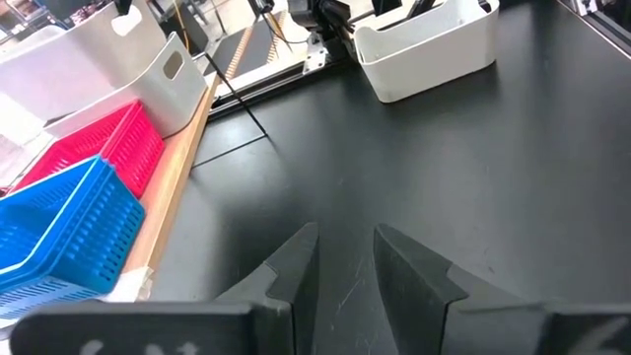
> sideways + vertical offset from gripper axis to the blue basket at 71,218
Left 20.2 cm, down 5.6 cm
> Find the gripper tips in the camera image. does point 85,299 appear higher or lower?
Lower
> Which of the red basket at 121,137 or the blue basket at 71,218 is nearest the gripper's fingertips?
The blue basket
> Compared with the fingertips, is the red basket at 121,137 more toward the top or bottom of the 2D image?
Top
